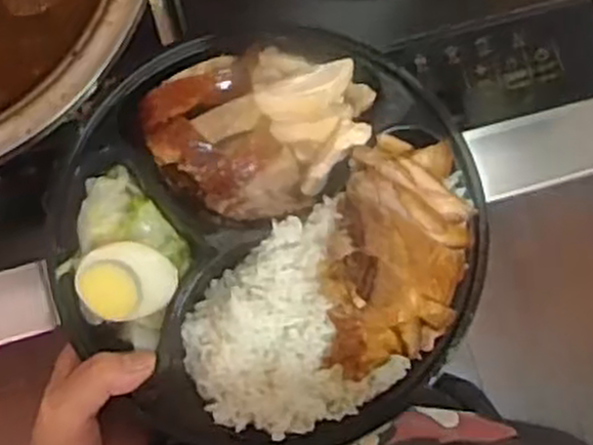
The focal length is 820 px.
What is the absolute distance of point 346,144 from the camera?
399 millimetres

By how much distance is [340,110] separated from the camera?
0.423 metres

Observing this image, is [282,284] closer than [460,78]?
Yes

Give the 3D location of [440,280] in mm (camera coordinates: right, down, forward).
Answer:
(67, 27, 392)

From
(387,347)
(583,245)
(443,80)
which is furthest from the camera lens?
(583,245)

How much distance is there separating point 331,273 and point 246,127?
8.4 cm

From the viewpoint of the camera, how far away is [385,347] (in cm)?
38.0

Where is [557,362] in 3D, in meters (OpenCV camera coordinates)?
(0.495, 0.267, 1.611)

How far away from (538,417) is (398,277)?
131.5cm

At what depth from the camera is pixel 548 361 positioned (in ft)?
5.290

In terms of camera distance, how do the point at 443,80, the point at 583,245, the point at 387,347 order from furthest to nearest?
the point at 583,245
the point at 443,80
the point at 387,347

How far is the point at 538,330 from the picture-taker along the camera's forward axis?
161.8cm

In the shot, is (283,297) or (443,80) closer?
(283,297)

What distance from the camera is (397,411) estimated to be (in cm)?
39.0

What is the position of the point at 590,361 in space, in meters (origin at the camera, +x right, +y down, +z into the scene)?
(0.554, 0.264, 1.608)

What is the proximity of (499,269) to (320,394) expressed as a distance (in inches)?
51.17

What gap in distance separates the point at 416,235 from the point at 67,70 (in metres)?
0.194

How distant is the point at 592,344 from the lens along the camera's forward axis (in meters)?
1.612

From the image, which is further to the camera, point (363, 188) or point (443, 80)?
point (443, 80)

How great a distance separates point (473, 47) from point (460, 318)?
0.256m

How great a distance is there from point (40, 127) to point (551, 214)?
137.7 centimetres

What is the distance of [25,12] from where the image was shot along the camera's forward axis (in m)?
0.437

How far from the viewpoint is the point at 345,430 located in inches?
15.13
